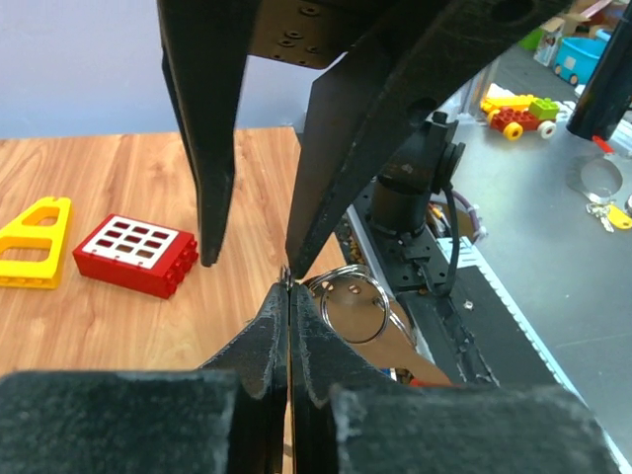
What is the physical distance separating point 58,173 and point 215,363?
1.851 ft

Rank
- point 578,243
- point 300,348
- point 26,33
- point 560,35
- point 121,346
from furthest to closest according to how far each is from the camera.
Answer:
1. point 560,35
2. point 26,33
3. point 578,243
4. point 121,346
5. point 300,348

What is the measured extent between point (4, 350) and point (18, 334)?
0.016 meters

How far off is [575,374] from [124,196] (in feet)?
1.660

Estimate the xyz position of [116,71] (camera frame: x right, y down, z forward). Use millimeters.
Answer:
(-297, -245, 616)

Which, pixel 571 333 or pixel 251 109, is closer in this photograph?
pixel 571 333

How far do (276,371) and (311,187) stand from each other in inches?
3.20

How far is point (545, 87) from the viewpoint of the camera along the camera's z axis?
10.412 ft

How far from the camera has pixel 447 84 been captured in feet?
0.348

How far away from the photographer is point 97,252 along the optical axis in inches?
15.30

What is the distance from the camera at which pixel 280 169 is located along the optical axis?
23.01 inches

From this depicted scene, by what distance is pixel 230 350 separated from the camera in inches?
3.48

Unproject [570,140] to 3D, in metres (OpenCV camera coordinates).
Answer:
(0.416, -0.158, 0.719)

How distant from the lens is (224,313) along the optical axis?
1.281 ft

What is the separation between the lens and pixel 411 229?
47.9 cm

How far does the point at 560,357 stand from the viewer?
388mm

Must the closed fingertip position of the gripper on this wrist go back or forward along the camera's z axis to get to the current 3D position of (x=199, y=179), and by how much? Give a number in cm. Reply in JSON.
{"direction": "back", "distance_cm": 2.9}

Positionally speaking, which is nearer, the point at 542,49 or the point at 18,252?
the point at 18,252

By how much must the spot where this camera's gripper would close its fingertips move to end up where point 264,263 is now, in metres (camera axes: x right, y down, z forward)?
(-0.046, 0.009, 0.296)

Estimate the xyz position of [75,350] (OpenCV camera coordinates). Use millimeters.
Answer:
(-203, 95, 346)

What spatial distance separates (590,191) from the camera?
0.601 m

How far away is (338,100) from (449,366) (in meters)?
0.302

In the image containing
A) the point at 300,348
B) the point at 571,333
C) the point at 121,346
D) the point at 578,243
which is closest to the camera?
the point at 300,348

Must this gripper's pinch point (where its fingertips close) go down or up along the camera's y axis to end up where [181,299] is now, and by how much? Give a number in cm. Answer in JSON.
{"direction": "down", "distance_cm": 4.0}

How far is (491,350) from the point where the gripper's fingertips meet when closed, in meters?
0.298

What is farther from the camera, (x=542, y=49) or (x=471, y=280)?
(x=542, y=49)

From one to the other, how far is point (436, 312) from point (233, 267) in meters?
0.207
